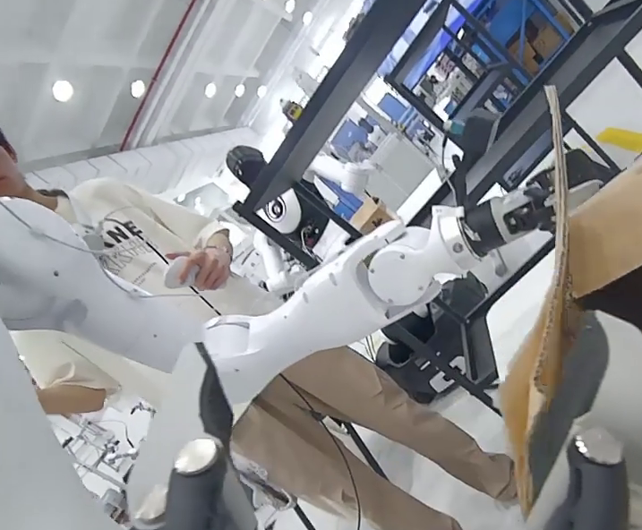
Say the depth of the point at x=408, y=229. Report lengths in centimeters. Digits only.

52.5

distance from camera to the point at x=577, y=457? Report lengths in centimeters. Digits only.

6.7

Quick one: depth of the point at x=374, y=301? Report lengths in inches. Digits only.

21.0

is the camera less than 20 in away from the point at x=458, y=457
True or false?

False.

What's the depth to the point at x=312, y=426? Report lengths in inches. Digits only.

38.7

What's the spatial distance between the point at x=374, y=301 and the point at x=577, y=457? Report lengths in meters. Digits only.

0.467

